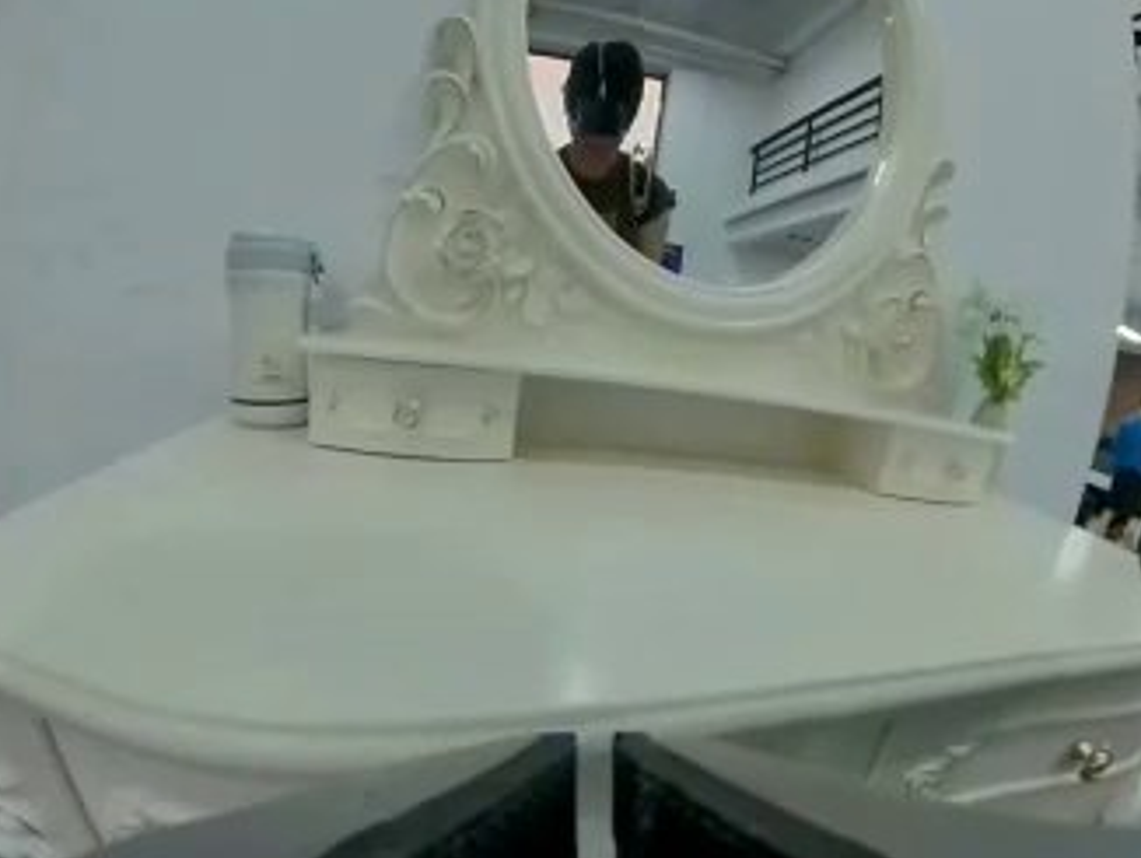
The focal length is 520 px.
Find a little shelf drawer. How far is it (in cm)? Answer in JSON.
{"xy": [365, 407], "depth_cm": 40.5}
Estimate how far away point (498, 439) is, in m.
0.442
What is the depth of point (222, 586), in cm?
20.6
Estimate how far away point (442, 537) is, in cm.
29.5
